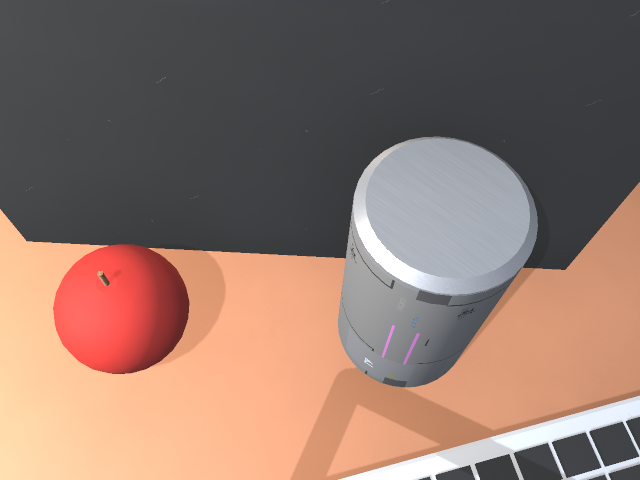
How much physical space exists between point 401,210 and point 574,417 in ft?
0.494

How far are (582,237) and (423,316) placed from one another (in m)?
0.132

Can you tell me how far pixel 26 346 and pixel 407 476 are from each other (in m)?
0.200

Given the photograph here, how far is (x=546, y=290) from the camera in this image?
1.106ft

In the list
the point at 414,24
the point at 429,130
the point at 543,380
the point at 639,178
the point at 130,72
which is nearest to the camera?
the point at 414,24

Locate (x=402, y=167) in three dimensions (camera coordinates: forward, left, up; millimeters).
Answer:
(225, -30, 26)

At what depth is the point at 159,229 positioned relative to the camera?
1.067 feet

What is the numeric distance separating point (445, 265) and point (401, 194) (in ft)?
0.101

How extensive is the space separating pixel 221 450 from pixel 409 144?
0.169m

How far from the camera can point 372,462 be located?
292 mm

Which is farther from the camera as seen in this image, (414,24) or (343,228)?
(343,228)

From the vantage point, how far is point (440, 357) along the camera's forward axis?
0.268 m

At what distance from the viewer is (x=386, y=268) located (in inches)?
8.24

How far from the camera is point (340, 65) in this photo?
21.5 centimetres

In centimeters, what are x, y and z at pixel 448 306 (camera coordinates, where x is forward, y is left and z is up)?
(21.4, -4.5, -2.3)

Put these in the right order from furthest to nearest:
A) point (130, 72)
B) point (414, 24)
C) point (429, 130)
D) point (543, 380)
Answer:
point (543, 380) → point (429, 130) → point (130, 72) → point (414, 24)

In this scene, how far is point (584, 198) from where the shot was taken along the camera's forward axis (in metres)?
0.281

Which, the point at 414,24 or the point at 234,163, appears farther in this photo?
the point at 234,163

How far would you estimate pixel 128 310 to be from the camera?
269 millimetres

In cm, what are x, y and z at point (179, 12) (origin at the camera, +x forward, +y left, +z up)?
(19.8, 4.5, 7.3)

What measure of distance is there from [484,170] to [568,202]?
80 millimetres

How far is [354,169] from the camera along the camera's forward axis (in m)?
0.269

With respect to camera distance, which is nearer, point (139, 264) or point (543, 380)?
point (139, 264)
